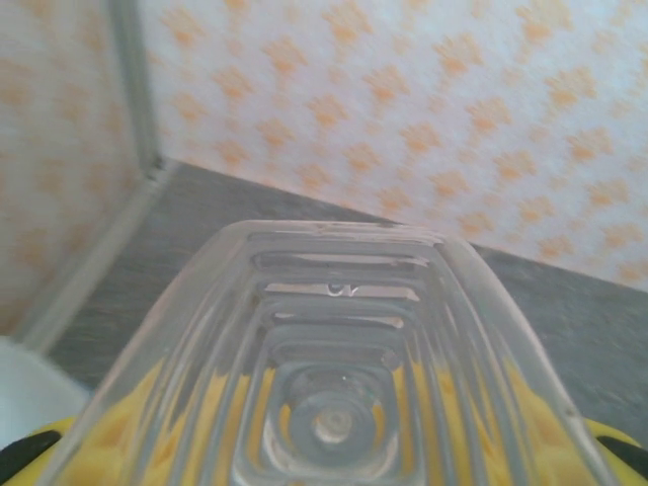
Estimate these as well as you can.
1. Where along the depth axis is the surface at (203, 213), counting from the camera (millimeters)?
626 mm.
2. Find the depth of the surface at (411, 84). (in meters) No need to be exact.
0.52 m.
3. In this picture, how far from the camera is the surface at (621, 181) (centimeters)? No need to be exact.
56 cm.
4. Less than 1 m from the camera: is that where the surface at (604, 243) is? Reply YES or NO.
YES.
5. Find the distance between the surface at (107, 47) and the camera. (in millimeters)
531 mm.
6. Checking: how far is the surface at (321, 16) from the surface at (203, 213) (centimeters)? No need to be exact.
33 cm.
